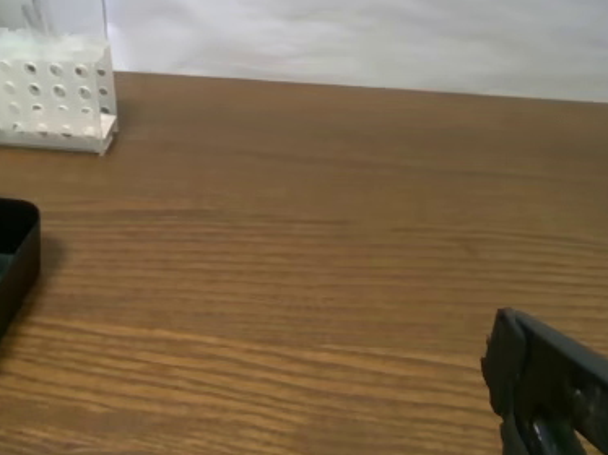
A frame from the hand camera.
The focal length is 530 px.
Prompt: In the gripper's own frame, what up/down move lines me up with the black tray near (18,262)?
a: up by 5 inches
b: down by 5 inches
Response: b

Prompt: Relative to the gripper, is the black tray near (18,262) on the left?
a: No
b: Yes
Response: b

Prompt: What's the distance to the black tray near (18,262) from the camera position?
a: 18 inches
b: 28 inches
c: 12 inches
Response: c

